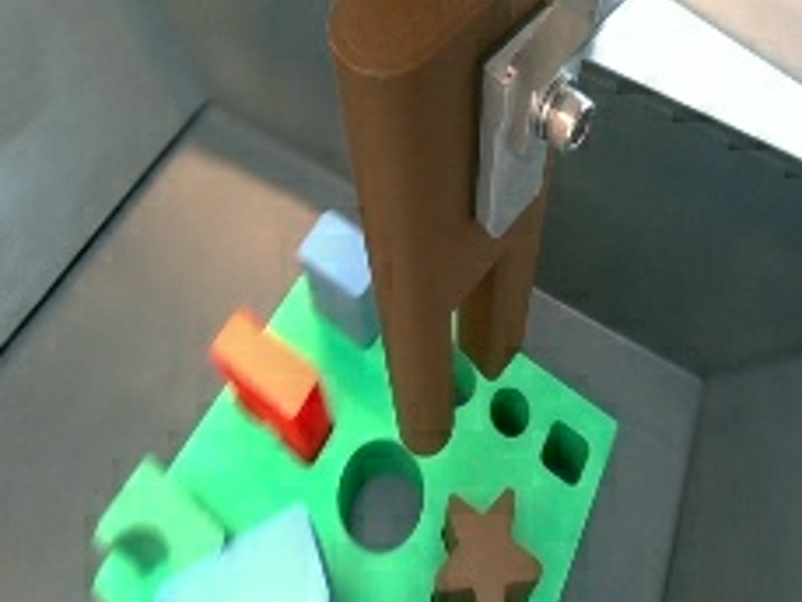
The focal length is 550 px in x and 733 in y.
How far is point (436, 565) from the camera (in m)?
0.317
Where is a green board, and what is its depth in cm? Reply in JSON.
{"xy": [523, 432], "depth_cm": 38.5}
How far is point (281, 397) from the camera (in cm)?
30.3
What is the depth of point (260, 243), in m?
0.473
